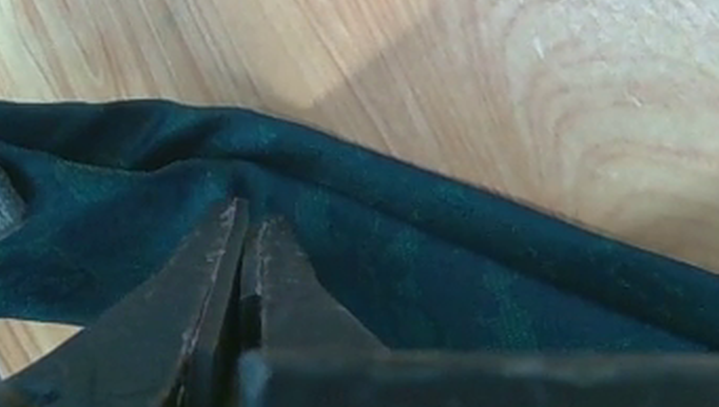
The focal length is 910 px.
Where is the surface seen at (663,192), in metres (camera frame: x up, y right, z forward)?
(0.002, 0.041, 0.126)

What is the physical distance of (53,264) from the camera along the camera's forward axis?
160 millimetres

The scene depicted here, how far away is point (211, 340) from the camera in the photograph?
0.091m

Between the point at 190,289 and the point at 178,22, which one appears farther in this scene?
the point at 178,22

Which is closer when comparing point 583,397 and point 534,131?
point 583,397

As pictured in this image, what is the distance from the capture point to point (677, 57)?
121mm

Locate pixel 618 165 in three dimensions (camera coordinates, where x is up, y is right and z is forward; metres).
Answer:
(0.006, 0.035, 0.128)

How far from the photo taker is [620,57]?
0.125 m

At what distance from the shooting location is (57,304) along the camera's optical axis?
174 mm

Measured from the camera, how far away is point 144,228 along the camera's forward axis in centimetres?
15.7

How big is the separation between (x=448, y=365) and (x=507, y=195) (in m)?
0.106

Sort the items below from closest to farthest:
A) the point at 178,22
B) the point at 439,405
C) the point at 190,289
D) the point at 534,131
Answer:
the point at 439,405, the point at 190,289, the point at 534,131, the point at 178,22

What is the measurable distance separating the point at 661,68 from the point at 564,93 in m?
0.014

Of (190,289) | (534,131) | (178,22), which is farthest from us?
(178,22)

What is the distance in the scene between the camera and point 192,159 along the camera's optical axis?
157 millimetres

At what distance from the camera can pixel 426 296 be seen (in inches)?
5.53

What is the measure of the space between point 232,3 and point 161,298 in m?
0.076

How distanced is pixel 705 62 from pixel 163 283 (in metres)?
0.074

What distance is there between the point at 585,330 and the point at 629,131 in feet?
0.091

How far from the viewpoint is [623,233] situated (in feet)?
0.427

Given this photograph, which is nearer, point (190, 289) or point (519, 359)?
point (519, 359)

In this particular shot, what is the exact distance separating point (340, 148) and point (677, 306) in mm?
56

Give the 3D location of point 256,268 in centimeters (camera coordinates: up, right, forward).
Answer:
(-0.8, -1.3, 11.4)
